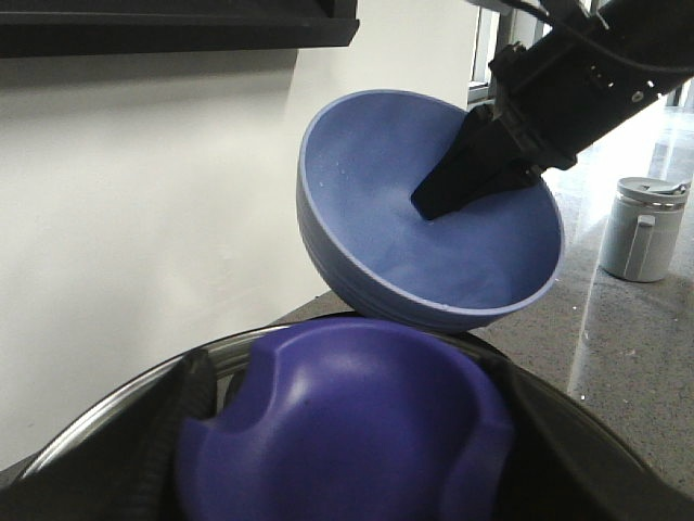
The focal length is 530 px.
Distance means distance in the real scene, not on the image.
the point at <561, 447> distance from the point at <265, 408>: 5 cm
the point at <272, 117> depth (from camera): 51 cm
Euclidean distance the point at <213, 203> to the point at <587, 239>: 61 cm
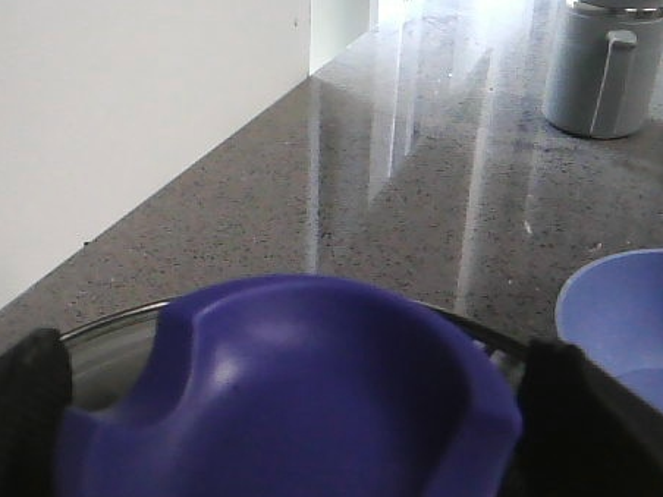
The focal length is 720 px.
the point at <456, 286> distance from the point at <382, 439>: 34 cm
the point at <382, 439> depth (from camera): 11 cm
Euclidean distance the point at <167, 10> to the point at <631, 244>: 34 cm
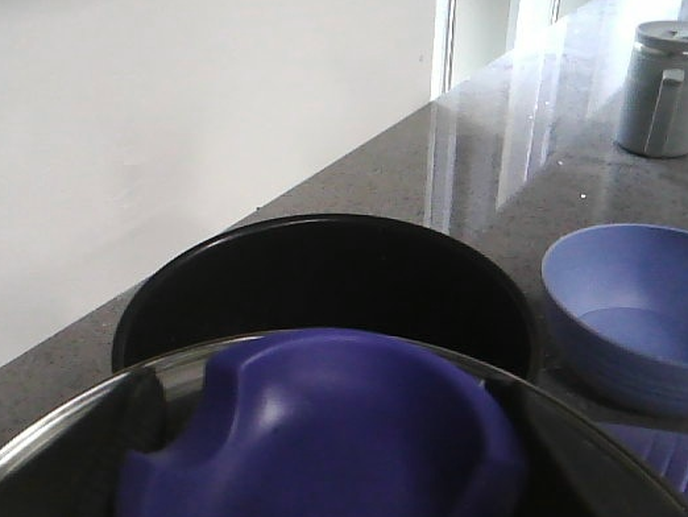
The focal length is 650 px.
the point at <400, 371> distance from the point at <190, 326>: 25 cm
the point at <81, 352> depth (from camera): 46 cm
Euclidean distance the point at <617, 11> to the point at <214, 373>: 132 cm
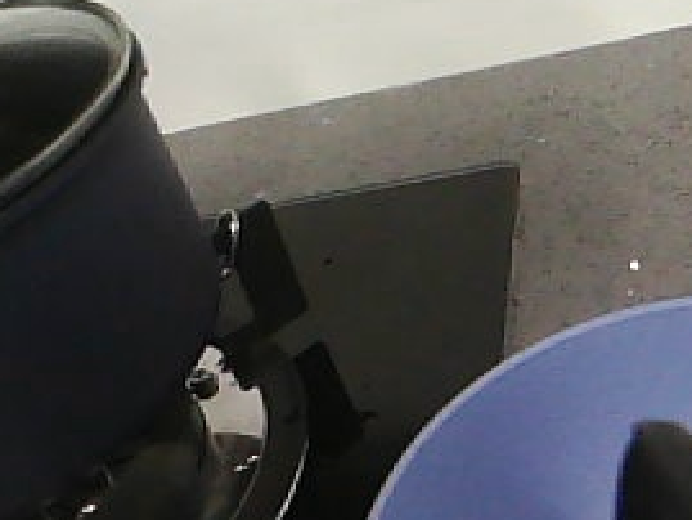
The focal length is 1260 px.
the point at <255, 186> distance from the point at <389, 510>: 32 cm
the point at <117, 155> depth (from camera): 34 cm
Euclidean distance the point at <114, 220> to the point at <549, 392>: 12 cm
